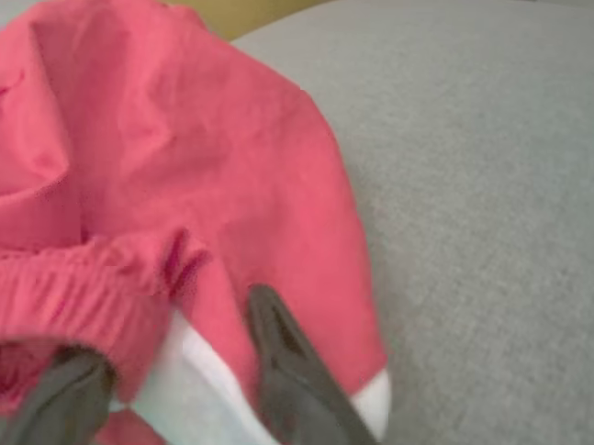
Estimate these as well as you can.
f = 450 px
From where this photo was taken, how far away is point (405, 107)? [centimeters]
I'd say 29 cm.

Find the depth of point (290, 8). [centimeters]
64 cm or so.

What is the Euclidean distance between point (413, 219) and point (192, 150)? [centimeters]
Close to 9 cm.

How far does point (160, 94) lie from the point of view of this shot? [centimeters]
It's 15 cm away.

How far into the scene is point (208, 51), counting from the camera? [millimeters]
The depth is 165 mm.

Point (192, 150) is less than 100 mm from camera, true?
No

